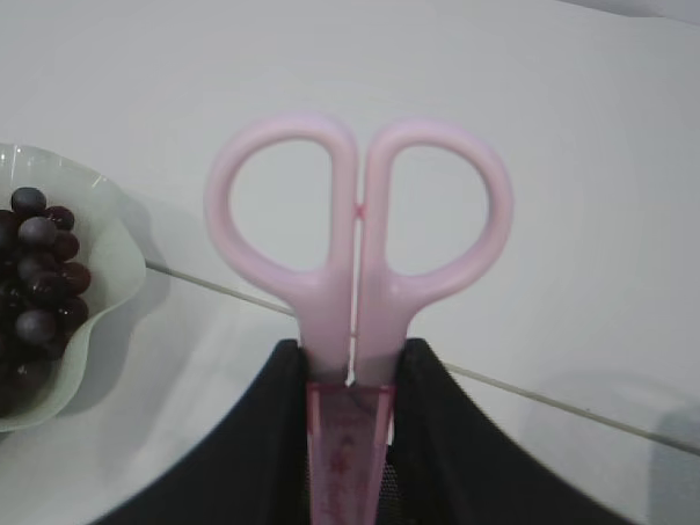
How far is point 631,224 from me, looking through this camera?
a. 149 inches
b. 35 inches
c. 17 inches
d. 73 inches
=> c
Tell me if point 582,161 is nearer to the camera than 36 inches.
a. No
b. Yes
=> b
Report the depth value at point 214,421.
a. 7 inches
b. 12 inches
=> b
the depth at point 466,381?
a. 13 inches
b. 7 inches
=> a
